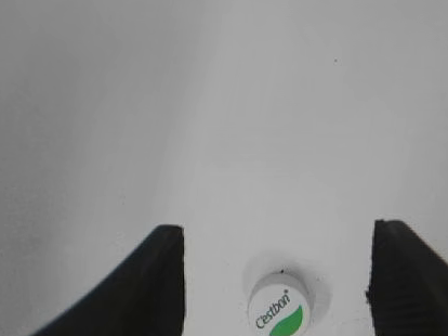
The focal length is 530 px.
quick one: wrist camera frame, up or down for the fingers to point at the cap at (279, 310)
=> Direction: down.
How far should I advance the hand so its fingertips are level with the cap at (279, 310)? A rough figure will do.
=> Something like 0.10 metres.
